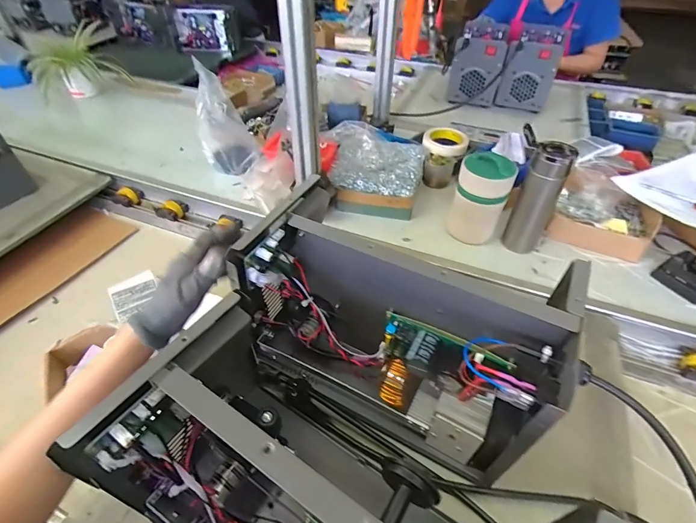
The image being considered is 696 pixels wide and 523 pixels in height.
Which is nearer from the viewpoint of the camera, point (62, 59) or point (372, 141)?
point (372, 141)

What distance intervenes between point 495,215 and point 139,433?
2.154 ft

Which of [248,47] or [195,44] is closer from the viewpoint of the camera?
[195,44]

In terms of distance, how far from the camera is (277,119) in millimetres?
926

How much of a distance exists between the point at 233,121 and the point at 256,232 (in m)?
0.642

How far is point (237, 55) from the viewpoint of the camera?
1694mm

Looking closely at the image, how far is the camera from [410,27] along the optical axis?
1.538 meters

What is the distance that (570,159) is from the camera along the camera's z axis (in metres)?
0.602

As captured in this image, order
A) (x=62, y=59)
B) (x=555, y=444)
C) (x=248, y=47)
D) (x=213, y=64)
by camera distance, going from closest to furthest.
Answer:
(x=555, y=444) < (x=62, y=59) < (x=213, y=64) < (x=248, y=47)

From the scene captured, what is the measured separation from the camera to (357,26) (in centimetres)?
175.5

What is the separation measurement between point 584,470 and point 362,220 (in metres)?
0.554

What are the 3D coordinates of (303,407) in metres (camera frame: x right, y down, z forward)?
(-0.059, 0.196, 0.496)

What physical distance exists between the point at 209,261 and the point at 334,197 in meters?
0.432

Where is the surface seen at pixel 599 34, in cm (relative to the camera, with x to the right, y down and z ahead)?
(101.5, -91.6, 148.7)

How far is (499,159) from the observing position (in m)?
0.652

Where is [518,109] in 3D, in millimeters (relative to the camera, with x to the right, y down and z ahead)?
(575, -512, 1247)

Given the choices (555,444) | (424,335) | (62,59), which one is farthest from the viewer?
(62,59)

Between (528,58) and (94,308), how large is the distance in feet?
4.523

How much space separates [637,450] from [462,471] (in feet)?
0.764

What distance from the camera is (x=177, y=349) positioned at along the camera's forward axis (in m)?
0.295

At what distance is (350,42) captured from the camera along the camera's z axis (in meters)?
1.773

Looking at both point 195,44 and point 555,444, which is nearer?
point 555,444

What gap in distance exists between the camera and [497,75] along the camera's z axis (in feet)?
3.879
